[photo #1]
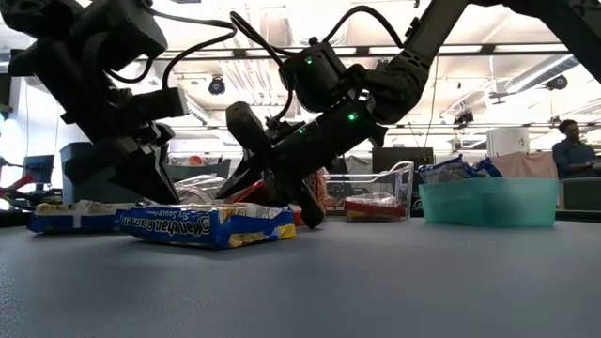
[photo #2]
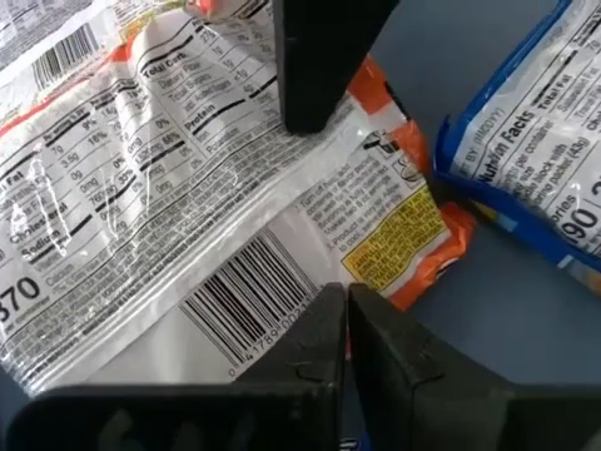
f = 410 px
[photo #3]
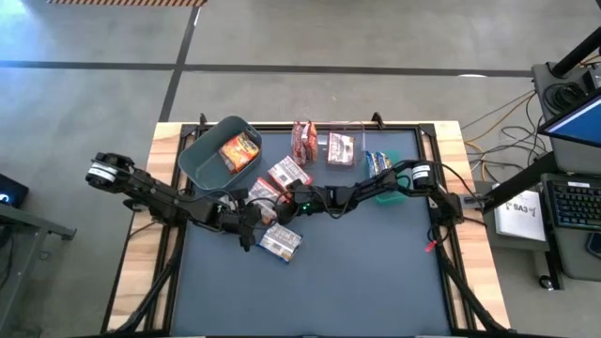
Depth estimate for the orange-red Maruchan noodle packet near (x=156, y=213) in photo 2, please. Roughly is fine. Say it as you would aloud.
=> eleven centimetres
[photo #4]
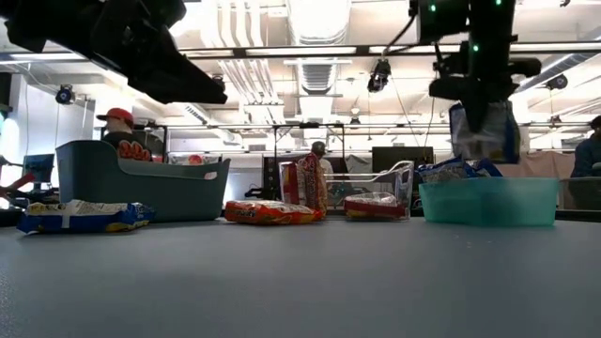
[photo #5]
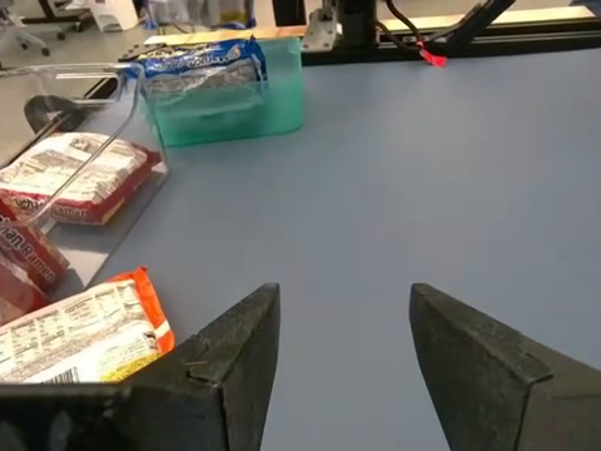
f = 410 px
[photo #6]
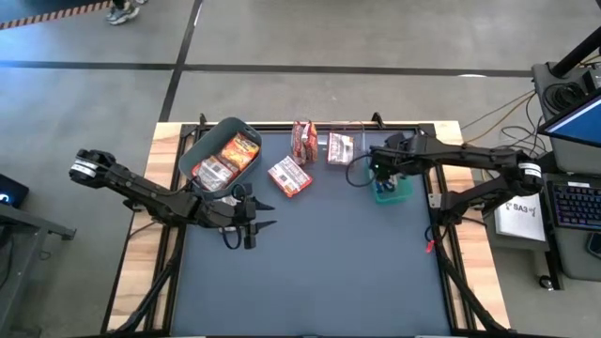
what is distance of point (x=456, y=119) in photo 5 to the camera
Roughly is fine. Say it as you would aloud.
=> forty-four centimetres
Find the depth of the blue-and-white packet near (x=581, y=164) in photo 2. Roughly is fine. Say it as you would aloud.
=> ten centimetres
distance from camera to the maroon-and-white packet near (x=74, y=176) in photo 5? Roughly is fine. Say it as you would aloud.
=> thirty centimetres
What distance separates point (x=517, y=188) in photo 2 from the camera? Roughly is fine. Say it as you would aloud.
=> eleven centimetres
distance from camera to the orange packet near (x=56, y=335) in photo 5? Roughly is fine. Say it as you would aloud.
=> twenty-six centimetres
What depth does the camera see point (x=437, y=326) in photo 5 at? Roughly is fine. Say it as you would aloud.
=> nine centimetres
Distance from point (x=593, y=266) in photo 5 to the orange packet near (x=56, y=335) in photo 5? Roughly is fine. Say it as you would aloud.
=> thirty-seven centimetres
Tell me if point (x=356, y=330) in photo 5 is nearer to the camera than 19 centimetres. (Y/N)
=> N
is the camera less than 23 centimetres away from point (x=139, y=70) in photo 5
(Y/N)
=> N
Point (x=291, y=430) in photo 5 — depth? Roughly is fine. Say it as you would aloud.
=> twenty-three centimetres
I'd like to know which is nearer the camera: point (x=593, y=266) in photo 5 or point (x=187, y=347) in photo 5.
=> point (x=187, y=347) in photo 5
